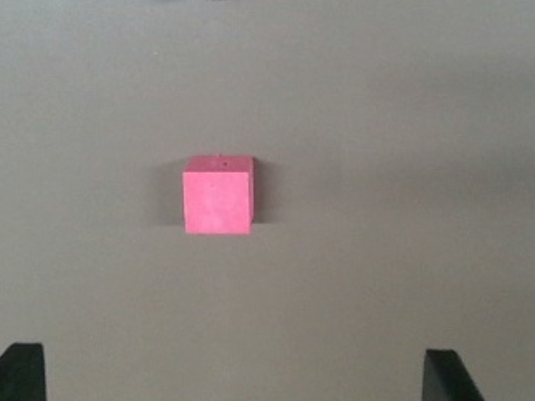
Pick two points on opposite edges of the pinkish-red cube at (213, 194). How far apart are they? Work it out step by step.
Real size ~ 6.5 cm
Opposite edges: (183, 194), (254, 194)
Apparent size = 254 - 183 = 71 px
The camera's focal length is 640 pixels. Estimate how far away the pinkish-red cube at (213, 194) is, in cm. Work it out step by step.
Depth = focal length * real size / apparent size = 640 * 6.5 / 71 = 58.6 cm
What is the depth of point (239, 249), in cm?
65.5
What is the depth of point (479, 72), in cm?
61.2
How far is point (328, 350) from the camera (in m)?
0.676
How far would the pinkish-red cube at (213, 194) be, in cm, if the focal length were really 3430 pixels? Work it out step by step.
Depth = focal length * real size / apparent size = 3430 * 6.5 / 71 = 314.0 cm
